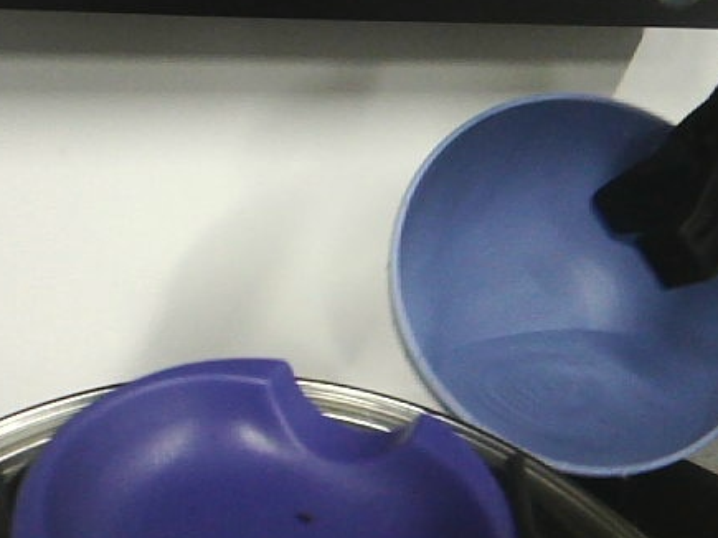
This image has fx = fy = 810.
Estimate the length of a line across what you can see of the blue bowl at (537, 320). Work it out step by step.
True size ≈ 13.6 cm
Edges: (453, 133), (698, 448)
Size in the image = sqrt((698 - 453)^2 + (448 - 133)^2) = 399 px
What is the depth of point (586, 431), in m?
0.30
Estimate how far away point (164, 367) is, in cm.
49.7
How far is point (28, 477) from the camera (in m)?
0.10
